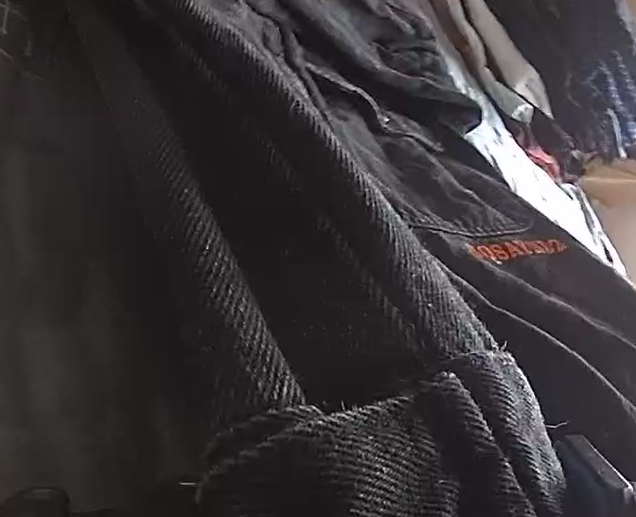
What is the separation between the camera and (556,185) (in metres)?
1.024

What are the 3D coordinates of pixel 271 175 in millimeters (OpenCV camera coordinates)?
(-10, -18, 155)

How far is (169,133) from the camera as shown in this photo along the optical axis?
0.165m

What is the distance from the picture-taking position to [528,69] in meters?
0.940

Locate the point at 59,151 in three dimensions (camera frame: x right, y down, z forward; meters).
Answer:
(-0.094, -0.038, 0.241)

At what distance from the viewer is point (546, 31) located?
0.974 m

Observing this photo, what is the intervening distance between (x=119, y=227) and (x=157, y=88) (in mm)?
78

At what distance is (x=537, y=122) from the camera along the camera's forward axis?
95.5 centimetres

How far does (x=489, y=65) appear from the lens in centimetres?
98.3

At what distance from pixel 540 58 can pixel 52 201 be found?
34.63 inches

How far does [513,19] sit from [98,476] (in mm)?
997

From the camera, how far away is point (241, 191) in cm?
15.6

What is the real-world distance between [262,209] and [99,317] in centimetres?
9.1

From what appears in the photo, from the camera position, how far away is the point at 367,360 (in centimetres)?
13.4

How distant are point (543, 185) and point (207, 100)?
853 mm

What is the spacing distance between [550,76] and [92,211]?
0.855 m

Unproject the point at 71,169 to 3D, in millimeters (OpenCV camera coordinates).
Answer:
(-89, -31, 241)

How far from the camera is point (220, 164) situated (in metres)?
0.160
